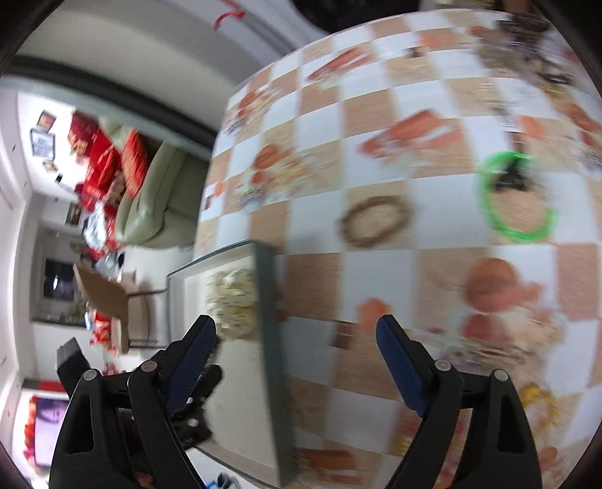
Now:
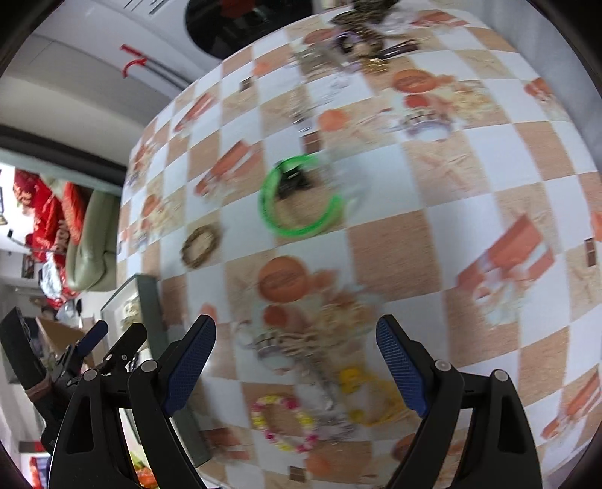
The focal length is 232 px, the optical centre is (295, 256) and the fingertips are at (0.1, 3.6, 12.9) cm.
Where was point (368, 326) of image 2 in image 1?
[554, 346]
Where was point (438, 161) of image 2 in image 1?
out of view
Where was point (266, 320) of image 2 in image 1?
[465, 331]
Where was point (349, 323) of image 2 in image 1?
[542, 341]
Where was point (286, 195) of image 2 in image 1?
[501, 190]
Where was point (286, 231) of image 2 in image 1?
[504, 230]
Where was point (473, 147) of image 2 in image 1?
out of view
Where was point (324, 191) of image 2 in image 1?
[536, 199]
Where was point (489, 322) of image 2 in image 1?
out of view
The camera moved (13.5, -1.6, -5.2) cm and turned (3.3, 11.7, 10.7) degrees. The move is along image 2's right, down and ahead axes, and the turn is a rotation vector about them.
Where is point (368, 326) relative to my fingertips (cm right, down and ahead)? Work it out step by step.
Same point in image 1: (554, 346)
Lens distortion: too large to triangulate
Depth: about 16.7 cm
Right of the camera: about 5.7 cm
Down from the camera: about 5.4 cm
From the fingertips = (right, down, depth) - fingertips = (5.7, 5.4, 16.7) - (0.1, 3.6, 12.9) = (5.6, 1.8, 3.8) cm
Is that point where the fingertips would close? no
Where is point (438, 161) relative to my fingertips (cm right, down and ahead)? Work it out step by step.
Same point in image 1: out of view, so can't triangulate
Depth: about 15.3 cm
Right of the camera: about 11.9 cm
Down from the camera: about -7.9 cm
From the fingertips = (right, down, depth) - fingertips = (11.9, -7.9, 15.3) - (0.1, 3.6, 12.9) = (11.8, -11.5, 2.4) cm
Is that point where the fingertips would close? no
